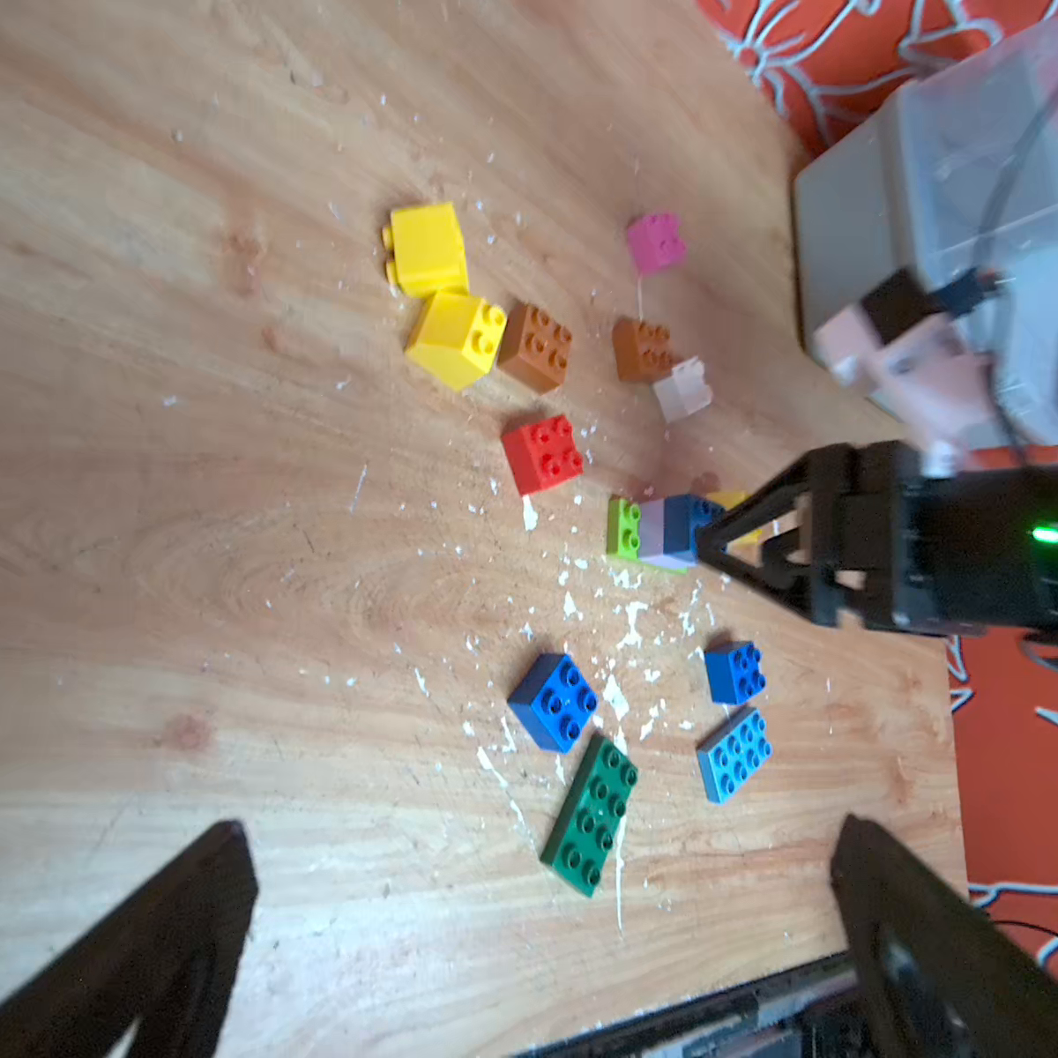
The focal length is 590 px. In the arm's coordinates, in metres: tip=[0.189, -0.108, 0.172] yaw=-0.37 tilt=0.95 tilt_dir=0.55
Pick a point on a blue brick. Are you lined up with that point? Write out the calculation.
Blue brick: at (555, 699)
Spot straight below the gripper: (249, 745)
Offset right in the image: about 0.130 m
Offset up in the image: about 0.012 m
Image right, in the arm's axes = (cos(yaw), sin(yaw)) = (cos(-0.37), sin(-0.37)) = (0.932, -0.362)
Image up, in the arm's axes = (-sin(yaw), cos(yaw)) = (0.362, 0.932)
Move = offset right * image right + offset up * image up = 0.130 * (0.932, -0.362) + 0.012 * (0.362, 0.932) = (0.126, -0.036) m
Goal = tip + move = (0.189, -0.108) + (0.126, -0.036) = (0.315, -0.144) m
Distance to move = sqrt(0.126^2 + (-0.036)^2) = 0.131 m
Lined up (within 0.02 m)? 0.131 >= 0.02, so no
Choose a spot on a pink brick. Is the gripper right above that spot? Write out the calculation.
Pink brick: at (655, 244)
Spot straight below the gripper: (249, 745)
Offset right in the image: about 0.218 m
Offset up in the image: about 0.282 m
Image right, in the arm's axes = (cos(yaw), sin(yaw)) = (cos(-0.37), sin(-0.37)) = (0.932, -0.362)
Image up, in the arm's axes = (-sin(yaw), cos(yaw)) = (0.362, 0.932)
Move = offset right * image right + offset up * image up = 0.218 * (0.932, -0.362) + 0.282 * (0.362, 0.932) = (0.305, 0.184) m
Goal = tip + move = (0.189, -0.108) + (0.305, 0.184) = (0.494, 0.076) m
Distance to move = sqrt(0.305^2 + 0.184^2) = 0.356 m
Lined up (within 0.02 m)? 0.356 >= 0.02, so no
